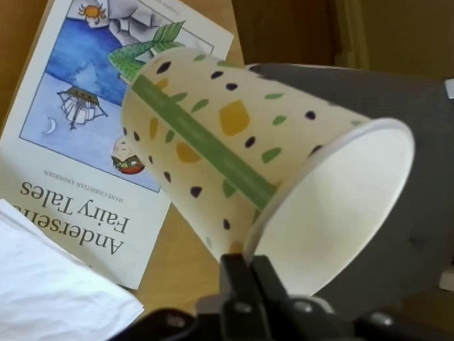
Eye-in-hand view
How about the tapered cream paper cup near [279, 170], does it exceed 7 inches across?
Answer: No.
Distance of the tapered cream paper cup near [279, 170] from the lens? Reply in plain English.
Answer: Estimated at 6.1 inches.
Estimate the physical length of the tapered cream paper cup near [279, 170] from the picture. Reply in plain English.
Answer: Roughly 4.9 inches.
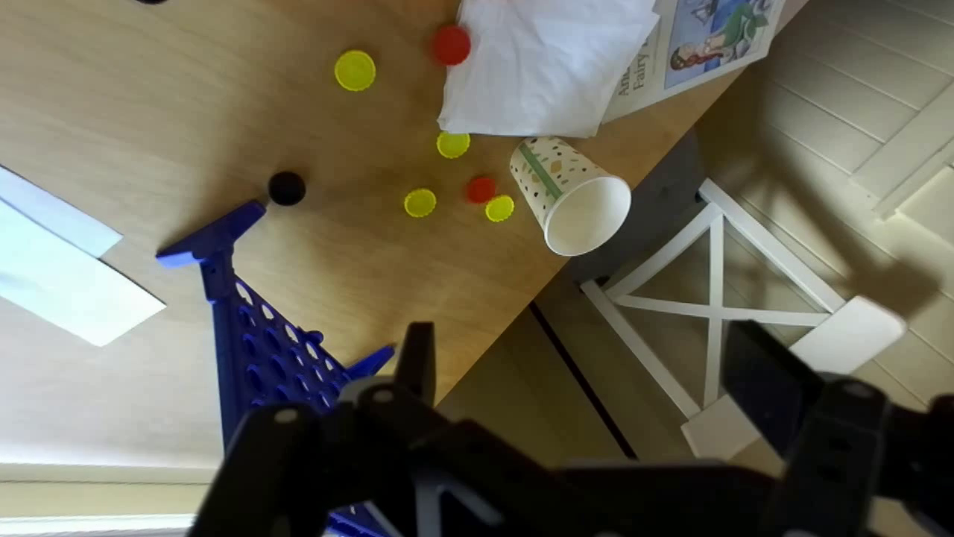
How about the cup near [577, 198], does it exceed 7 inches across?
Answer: No.
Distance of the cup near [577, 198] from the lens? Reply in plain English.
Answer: Estimated at 20.2 inches.
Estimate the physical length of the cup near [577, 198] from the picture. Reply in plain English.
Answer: Roughly 4.8 inches.
